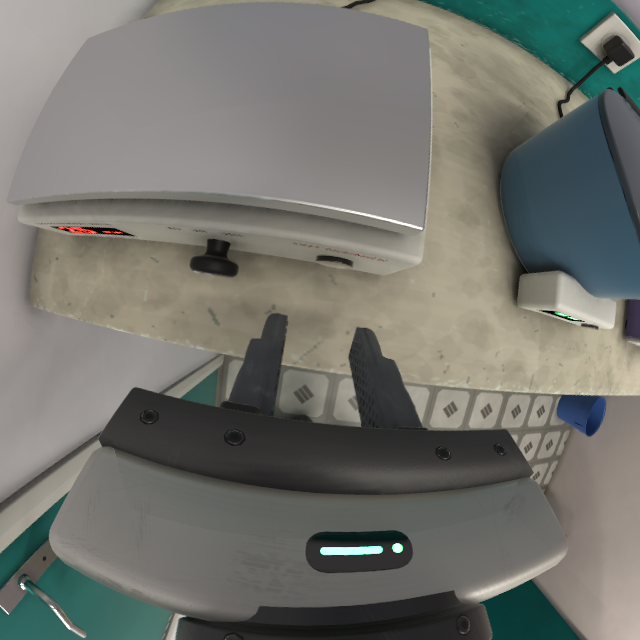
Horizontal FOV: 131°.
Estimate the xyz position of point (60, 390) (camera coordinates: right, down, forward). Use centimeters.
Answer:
(-33.3, 9.1, 24.1)

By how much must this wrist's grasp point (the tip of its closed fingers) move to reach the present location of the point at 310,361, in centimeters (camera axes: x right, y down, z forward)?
(-0.6, 2.1, 4.7)

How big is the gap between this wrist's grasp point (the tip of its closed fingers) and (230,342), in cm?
7.7

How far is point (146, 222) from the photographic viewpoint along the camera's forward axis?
11.9 cm

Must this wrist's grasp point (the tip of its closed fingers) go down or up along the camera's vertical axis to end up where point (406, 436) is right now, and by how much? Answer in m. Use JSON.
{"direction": "down", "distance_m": 0.021}

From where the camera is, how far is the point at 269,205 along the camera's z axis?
0.354ft

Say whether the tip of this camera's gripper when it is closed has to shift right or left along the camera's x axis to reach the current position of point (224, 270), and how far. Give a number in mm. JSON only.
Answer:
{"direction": "left", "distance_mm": 52}

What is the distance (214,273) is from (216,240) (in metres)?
0.020

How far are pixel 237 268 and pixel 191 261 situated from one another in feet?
0.090

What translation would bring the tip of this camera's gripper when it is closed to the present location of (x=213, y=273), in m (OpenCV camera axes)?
(-0.058, -0.035, -0.007)

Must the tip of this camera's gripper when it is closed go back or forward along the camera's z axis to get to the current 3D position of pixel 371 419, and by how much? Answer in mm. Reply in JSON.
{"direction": "back", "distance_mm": 53}

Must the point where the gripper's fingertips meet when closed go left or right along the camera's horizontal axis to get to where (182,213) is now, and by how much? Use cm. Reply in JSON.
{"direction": "left", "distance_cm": 6.6}

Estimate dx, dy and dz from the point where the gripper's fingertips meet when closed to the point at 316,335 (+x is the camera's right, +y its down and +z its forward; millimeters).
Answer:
(-2, 2, 46)

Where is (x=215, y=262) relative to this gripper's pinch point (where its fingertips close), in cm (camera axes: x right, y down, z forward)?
(-5.6, -4.0, -1.0)

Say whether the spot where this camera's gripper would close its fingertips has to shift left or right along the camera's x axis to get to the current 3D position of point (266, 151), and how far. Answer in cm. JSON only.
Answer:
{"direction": "left", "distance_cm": 2.2}

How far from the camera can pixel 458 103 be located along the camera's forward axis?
19.1 cm

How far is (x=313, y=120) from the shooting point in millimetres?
99

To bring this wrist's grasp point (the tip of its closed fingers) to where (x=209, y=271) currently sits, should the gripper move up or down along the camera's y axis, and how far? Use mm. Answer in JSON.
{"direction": "up", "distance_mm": 36}

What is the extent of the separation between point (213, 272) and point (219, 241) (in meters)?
0.019

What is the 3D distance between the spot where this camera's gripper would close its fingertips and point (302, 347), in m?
0.048
